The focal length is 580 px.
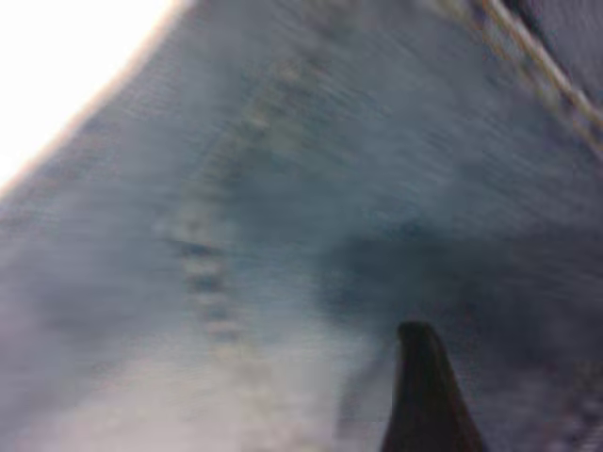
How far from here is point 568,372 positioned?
0.144m

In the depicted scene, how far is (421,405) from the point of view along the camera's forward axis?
9.2cm

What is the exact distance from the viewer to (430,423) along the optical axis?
87 mm

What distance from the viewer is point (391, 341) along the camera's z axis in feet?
0.499

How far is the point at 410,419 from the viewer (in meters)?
0.088

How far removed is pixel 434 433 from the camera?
0.277ft

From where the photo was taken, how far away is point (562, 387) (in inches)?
5.57

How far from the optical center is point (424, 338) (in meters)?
0.116

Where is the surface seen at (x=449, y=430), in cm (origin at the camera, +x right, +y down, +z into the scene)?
(2.1, 2.9, 8.5)

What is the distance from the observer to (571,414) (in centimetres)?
14.0
